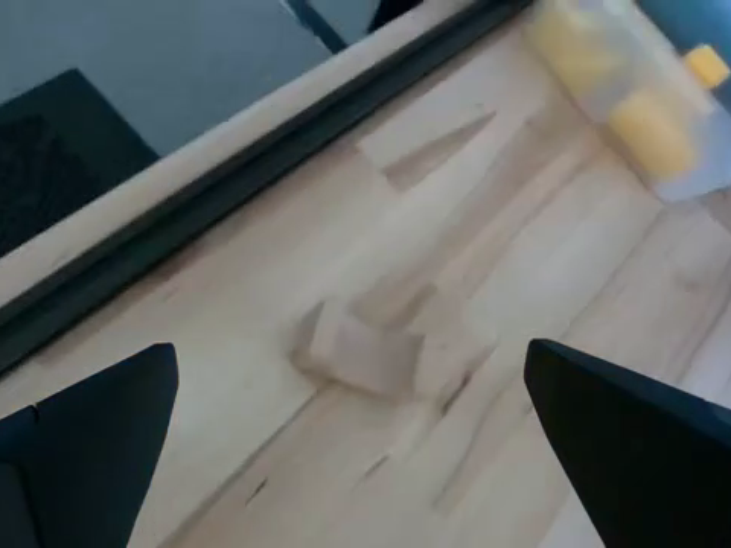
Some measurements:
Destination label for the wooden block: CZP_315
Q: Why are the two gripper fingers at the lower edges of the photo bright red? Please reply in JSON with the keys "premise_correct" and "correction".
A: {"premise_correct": false, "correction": "The two gripper fingers are black, not bright red."}
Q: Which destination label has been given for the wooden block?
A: The destination label for the wooden block is CZP_315.
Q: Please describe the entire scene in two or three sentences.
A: The photo looks onto a pale wooden surface with a small wooden block near its centre and two dark gripper fingers reaching in from the lower left and lower right. A blurred, translucent item with yellow parts lies at the upper right, beside something blue. A dark strip runs along the surface near its edge, and a grey area with a dark object is visible beyond it at the upper left.
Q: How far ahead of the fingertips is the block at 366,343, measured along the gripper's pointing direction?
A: 13.2cm.
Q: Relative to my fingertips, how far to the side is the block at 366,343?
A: 2.0cm to the right.
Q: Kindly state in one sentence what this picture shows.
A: The picture shows a small wooden block on a pale wooden surface, viewed between the two dark fingers of a gripper.
